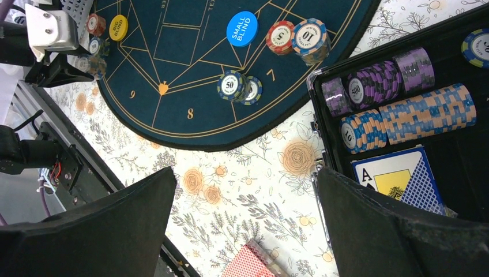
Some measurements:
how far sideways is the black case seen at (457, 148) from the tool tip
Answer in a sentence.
For the fingers to line up with the black case seen at (457, 148), the hand should shift 7.6 in right.
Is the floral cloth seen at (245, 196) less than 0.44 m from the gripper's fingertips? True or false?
true
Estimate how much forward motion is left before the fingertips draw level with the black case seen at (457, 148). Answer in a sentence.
The approach depth from the fingertips to the black case seen at (457, 148) is about 2.3 in.
